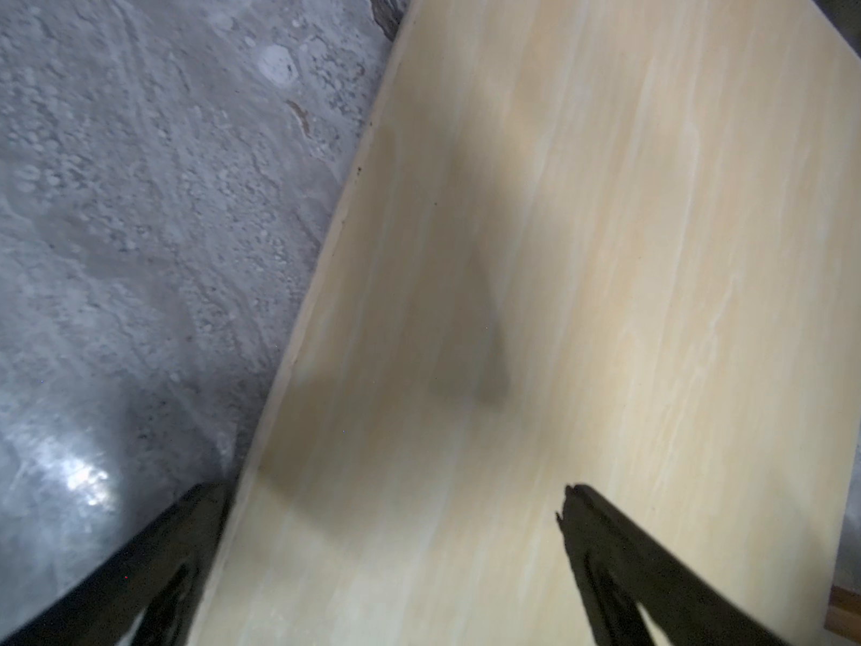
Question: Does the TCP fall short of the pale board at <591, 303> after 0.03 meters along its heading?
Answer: yes

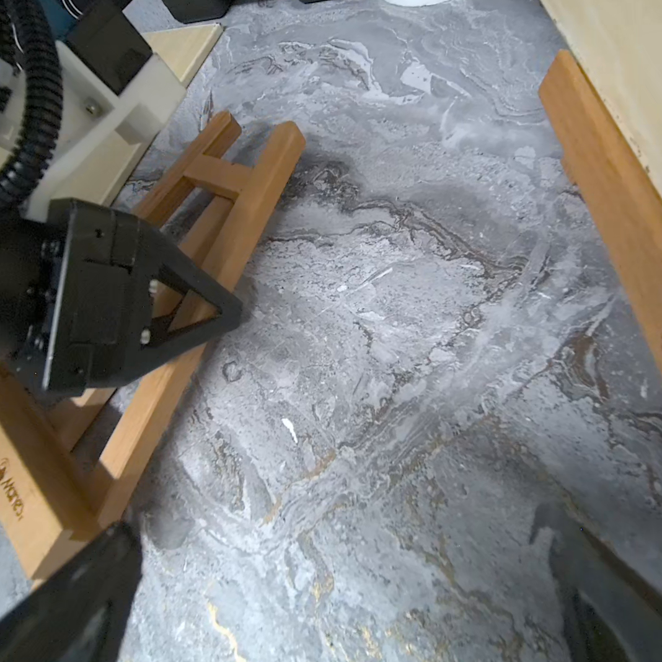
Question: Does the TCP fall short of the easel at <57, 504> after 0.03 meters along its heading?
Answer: yes

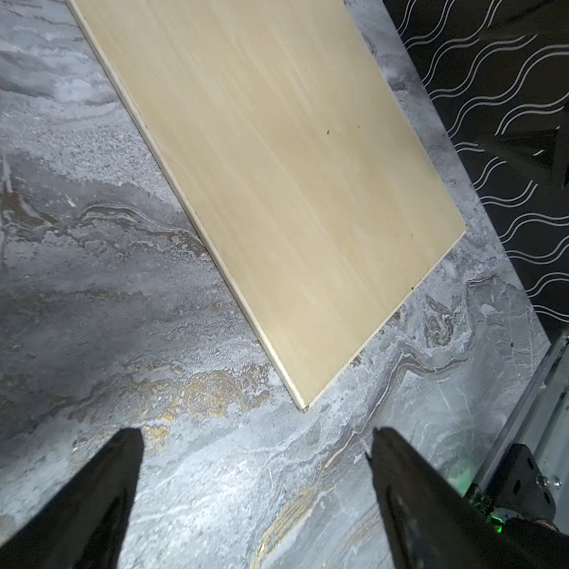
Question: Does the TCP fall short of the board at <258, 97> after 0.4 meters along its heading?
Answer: no

